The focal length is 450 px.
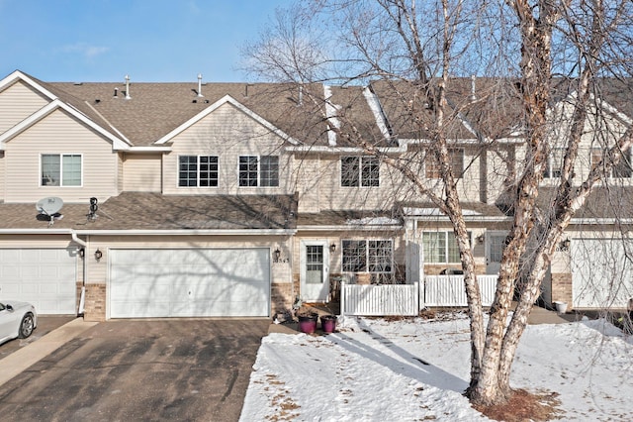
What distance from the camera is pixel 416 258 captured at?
14.6 metres

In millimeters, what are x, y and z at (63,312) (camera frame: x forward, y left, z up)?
(14297, 7979, -3201)

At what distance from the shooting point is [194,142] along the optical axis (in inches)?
632

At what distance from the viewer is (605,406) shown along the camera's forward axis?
745 cm

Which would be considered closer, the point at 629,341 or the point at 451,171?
the point at 451,171

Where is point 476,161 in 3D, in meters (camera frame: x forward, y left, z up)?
(16.58, -5.85, 1.79)

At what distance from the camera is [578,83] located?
619cm

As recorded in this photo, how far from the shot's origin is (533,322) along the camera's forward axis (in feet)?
42.6

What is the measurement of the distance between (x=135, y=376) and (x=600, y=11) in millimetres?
9896

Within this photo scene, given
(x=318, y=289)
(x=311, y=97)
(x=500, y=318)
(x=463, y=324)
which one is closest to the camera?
(x=500, y=318)

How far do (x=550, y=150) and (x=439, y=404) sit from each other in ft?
14.6

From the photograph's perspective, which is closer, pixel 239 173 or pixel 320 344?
pixel 320 344

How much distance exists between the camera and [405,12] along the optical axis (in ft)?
26.4

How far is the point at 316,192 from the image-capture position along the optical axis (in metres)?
16.4

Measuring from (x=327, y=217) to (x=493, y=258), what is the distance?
240 inches

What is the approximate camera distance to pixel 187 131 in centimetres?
1609

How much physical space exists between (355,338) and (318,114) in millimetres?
6006

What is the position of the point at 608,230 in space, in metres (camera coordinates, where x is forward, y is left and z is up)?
(6.50, -4.19, -0.28)

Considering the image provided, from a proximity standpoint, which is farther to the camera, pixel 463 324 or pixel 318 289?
pixel 318 289

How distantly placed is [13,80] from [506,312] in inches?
698

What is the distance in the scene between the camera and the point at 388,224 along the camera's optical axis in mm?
11742

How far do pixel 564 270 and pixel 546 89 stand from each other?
10618 millimetres

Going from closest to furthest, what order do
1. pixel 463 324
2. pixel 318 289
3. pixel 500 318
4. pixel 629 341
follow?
pixel 500 318
pixel 629 341
pixel 463 324
pixel 318 289
